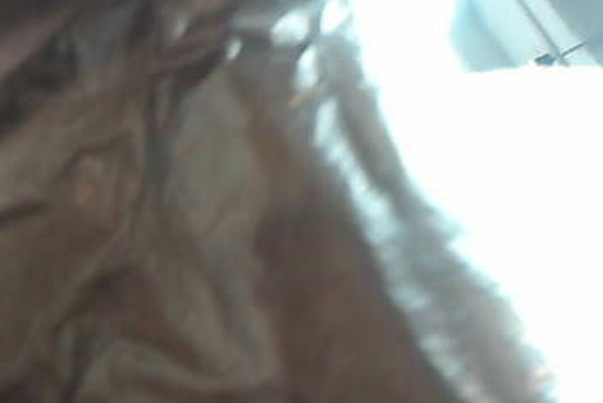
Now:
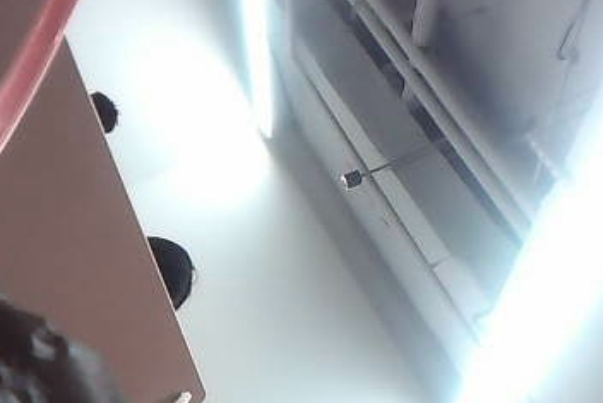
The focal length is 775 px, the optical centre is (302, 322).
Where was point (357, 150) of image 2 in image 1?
[549, 30]
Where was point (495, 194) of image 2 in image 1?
out of view
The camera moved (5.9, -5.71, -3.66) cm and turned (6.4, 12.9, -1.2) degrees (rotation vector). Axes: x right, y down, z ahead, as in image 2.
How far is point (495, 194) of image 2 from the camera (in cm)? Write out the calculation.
In image 1: out of view, so can't triangulate
Depth ≈ 469.7 cm
